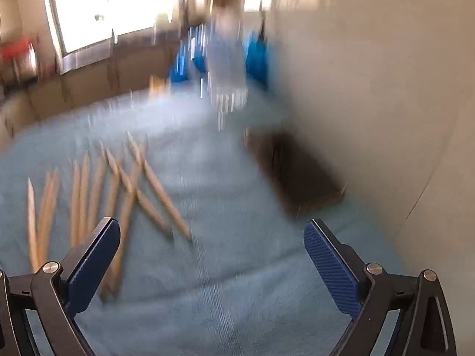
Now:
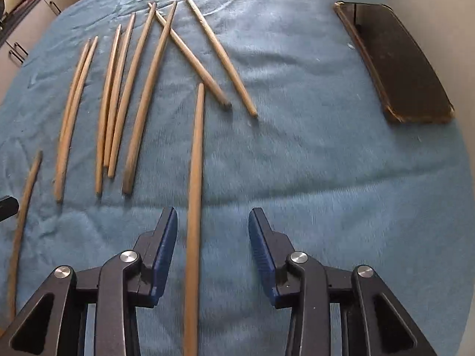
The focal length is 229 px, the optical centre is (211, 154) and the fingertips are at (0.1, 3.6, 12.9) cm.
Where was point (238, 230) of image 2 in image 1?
[187, 310]
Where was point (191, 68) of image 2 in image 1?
[139, 206]
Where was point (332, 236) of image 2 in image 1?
[258, 301]
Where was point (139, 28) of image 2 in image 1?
[94, 168]
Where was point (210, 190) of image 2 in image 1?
[164, 287]
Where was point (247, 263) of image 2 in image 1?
[200, 330]
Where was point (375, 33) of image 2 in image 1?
[277, 154]
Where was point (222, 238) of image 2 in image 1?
[177, 316]
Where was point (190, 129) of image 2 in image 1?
[144, 250]
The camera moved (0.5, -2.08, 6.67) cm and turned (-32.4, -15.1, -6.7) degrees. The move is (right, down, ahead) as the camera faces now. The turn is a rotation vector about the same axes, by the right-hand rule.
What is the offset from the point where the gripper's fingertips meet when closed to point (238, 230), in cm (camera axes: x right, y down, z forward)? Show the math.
Match in image 1: (187, 310)
Lens distortion: too large to triangulate
Depth ≈ 13.1 cm
Right of the camera ≈ 1.6 cm
Down from the camera ≈ 4.6 cm
Offset = (right, down, depth) - fingertips = (1.6, 4.6, 13.1) - (0.1, 3.6, 12.9) = (1.5, 1.0, 0.2) cm
Between the fingers? yes
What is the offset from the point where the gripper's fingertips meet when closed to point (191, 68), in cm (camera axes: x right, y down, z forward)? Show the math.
Match in image 1: (139, 206)
Lens distortion: too large to triangulate
Depth ≈ 19.5 cm
Right of the camera ≈ -1.9 cm
Down from the camera ≈ -7.7 cm
Offset = (right, down, depth) - fingertips = (-1.9, -7.7, 19.5) - (0.1, 3.6, 12.9) = (-2.0, -11.3, 6.6) cm
Between the fingers? no
